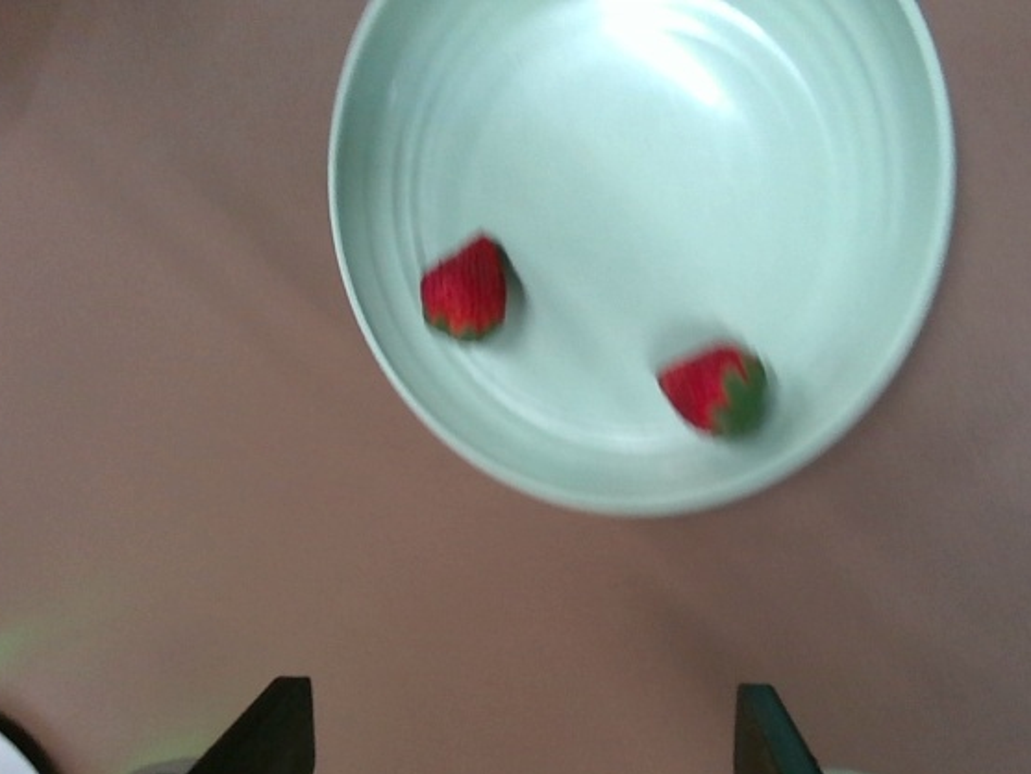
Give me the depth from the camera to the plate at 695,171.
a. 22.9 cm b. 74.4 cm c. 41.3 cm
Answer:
a
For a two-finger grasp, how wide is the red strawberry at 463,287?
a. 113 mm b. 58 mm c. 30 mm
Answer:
c
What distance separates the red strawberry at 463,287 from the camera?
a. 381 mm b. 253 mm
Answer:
b
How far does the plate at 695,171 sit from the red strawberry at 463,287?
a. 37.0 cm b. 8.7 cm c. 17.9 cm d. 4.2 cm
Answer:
b
